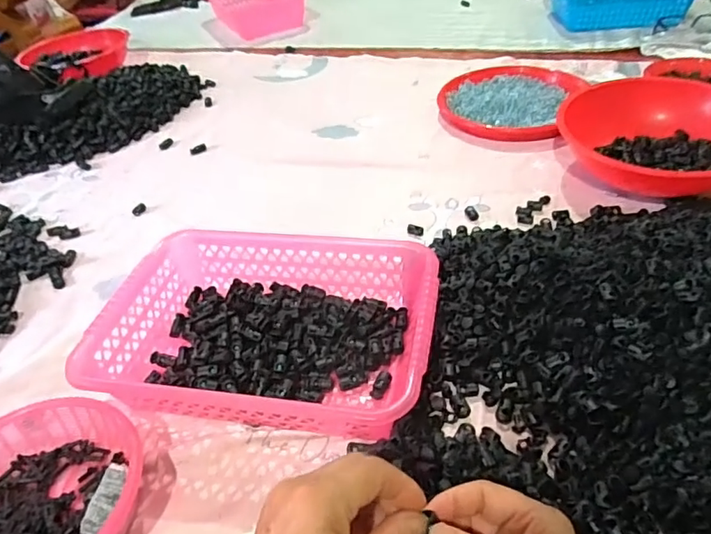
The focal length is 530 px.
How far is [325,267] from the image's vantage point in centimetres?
57.1

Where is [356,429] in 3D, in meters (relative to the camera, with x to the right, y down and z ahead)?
(0.001, 0.132, 0.431)

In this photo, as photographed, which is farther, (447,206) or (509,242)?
(447,206)

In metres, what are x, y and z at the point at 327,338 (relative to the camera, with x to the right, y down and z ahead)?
(-0.028, 0.071, 0.524)

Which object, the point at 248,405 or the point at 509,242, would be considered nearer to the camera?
the point at 248,405

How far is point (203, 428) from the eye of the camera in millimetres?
481

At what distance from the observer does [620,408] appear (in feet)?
1.40

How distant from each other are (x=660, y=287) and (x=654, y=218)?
14.9 centimetres

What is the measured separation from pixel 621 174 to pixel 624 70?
441 mm

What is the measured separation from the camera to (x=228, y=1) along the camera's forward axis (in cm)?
141.7

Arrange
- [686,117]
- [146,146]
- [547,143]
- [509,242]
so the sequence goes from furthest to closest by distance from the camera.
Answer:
[146,146] > [547,143] > [686,117] > [509,242]

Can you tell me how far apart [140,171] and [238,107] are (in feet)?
0.84

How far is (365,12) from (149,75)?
63.9 centimetres

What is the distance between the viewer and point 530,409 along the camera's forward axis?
453 mm

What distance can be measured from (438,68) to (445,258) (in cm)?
60.6

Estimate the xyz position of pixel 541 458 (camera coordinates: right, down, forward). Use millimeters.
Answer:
(150, 155, 425)

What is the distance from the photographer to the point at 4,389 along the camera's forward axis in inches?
21.12

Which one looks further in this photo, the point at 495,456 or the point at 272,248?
the point at 272,248

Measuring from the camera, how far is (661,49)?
1.05m

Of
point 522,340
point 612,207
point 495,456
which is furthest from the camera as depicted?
point 612,207

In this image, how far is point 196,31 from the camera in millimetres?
1457

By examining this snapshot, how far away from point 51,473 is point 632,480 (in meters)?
0.47

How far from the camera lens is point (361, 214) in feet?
2.38
